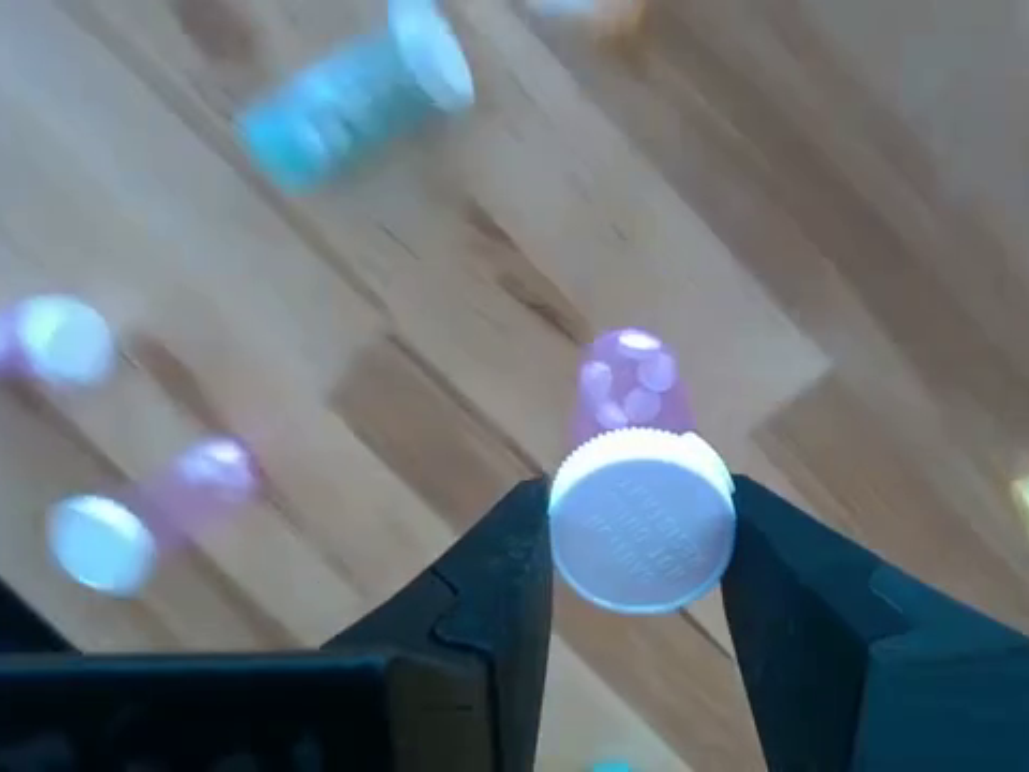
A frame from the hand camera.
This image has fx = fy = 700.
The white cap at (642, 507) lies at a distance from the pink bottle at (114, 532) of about 18 cm.
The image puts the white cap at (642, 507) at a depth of 9 cm.
